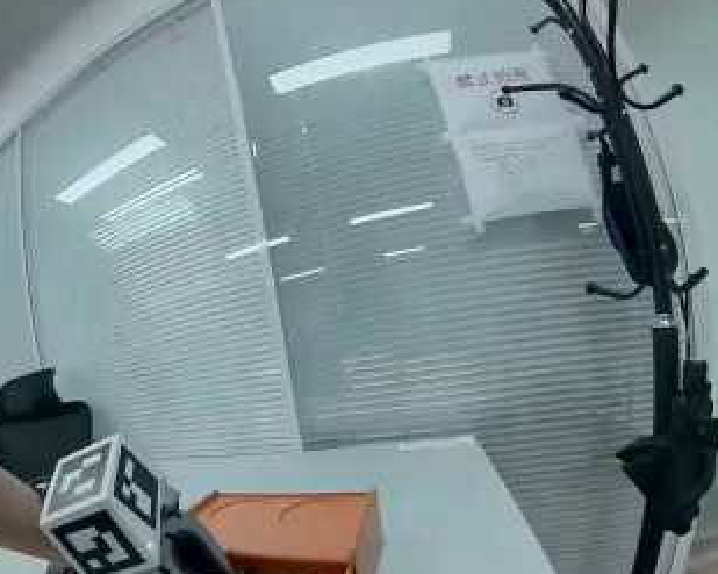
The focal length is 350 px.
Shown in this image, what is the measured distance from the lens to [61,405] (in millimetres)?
876

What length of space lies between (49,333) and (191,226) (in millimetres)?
796

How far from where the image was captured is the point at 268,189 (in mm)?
1003

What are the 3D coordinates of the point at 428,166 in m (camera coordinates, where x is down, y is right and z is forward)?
(-0.309, 0.180, 0.949)

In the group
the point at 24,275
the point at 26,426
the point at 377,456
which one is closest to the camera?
the point at 377,456

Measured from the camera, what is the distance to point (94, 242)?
107.7 cm

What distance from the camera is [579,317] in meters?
0.851

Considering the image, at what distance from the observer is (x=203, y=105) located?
107.3cm

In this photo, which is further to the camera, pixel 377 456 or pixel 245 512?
pixel 377 456

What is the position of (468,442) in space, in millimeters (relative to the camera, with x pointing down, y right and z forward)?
(341, 267, 767)

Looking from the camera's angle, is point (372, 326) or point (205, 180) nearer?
point (372, 326)

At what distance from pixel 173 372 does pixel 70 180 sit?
0.926m

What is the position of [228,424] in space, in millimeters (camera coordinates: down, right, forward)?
(391, -374, 918)

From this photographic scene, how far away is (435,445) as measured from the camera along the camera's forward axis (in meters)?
0.784

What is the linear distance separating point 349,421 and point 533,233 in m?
0.662

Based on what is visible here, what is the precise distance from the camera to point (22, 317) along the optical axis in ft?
3.646

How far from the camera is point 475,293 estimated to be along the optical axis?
892 millimetres

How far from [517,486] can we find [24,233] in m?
2.055

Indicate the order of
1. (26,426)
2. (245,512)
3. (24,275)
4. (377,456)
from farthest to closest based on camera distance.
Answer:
(24,275), (26,426), (377,456), (245,512)

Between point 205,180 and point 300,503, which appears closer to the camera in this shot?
point 300,503

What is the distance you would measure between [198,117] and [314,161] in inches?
17.13

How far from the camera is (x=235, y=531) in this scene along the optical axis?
1.035 ft

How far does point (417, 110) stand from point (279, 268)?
0.559 m
